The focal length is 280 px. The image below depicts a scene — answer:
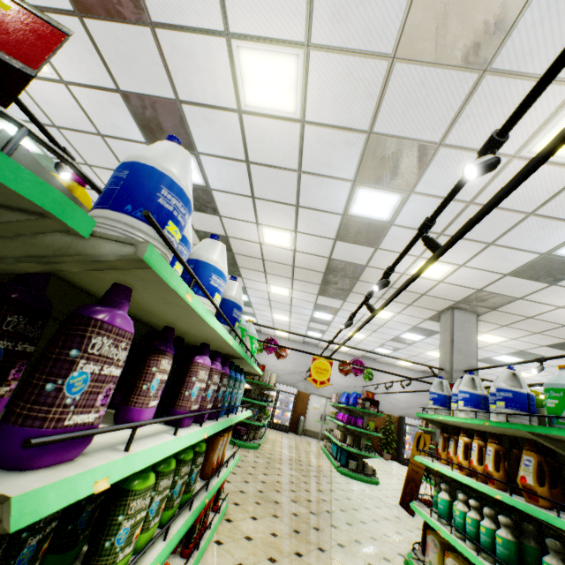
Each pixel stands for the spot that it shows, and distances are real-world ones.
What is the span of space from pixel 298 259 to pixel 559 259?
5.08 m

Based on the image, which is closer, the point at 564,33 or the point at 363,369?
the point at 564,33

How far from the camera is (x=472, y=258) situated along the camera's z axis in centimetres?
556

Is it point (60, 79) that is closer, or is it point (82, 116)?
point (60, 79)

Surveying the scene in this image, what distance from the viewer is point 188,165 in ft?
3.76

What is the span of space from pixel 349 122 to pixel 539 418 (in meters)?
3.98

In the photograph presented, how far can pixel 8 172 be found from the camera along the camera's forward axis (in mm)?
529

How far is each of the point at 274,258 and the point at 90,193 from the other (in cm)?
481

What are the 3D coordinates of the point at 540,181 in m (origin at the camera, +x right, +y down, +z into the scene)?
(3.39, -1.33, 3.71)

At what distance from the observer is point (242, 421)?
9.12m

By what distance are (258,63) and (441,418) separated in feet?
15.9

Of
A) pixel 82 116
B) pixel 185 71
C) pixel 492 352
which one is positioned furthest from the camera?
pixel 492 352

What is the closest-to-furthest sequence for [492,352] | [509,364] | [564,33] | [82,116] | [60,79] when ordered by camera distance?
[564,33] < [60,79] < [82,116] < [509,364] < [492,352]

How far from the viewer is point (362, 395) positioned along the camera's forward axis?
16453 millimetres

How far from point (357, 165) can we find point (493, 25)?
6.36ft

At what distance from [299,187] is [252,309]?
8.94 m

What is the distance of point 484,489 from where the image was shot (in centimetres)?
268

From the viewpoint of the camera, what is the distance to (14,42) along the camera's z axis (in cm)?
80

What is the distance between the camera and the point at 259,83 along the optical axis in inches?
135

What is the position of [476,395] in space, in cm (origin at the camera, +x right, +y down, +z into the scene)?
(231, 135, 337)

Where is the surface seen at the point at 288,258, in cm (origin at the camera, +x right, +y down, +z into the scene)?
(15, -64, 750)

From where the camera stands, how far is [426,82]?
2990 mm

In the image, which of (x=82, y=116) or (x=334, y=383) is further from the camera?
(x=334, y=383)
